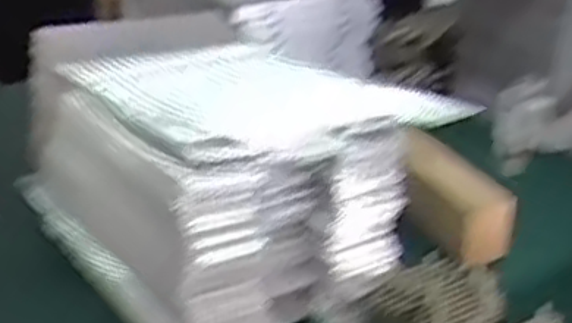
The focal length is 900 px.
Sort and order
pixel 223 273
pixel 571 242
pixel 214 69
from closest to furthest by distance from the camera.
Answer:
pixel 223 273 → pixel 214 69 → pixel 571 242

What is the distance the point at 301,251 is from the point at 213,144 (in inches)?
5.35

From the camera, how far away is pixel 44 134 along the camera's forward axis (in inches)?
34.82

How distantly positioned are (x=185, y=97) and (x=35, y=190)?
0.616ft

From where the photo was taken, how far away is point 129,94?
71.5 centimetres

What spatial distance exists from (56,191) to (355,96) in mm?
313

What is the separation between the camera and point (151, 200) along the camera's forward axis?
0.679m

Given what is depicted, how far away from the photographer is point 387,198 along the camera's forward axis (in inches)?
28.58

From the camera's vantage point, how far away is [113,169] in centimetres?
73.4

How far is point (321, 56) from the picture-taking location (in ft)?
3.975

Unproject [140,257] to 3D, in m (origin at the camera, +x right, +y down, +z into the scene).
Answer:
(-0.121, 0.079, 0.739)

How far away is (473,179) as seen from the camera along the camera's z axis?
877 millimetres

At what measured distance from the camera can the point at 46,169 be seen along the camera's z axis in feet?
2.936

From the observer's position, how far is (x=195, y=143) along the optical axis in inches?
25.31

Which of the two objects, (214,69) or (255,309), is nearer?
(255,309)

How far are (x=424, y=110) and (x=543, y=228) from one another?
0.476 m

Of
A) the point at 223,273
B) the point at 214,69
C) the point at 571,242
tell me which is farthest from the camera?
the point at 571,242

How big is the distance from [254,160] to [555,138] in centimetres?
29.9

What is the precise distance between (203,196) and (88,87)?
181 millimetres

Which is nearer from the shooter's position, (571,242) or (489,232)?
(489,232)

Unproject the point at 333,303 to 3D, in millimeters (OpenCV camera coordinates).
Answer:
(40, 119, 752)

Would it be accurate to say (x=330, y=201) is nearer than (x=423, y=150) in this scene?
Yes

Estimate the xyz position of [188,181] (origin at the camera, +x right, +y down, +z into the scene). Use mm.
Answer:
(-70, 14, 641)
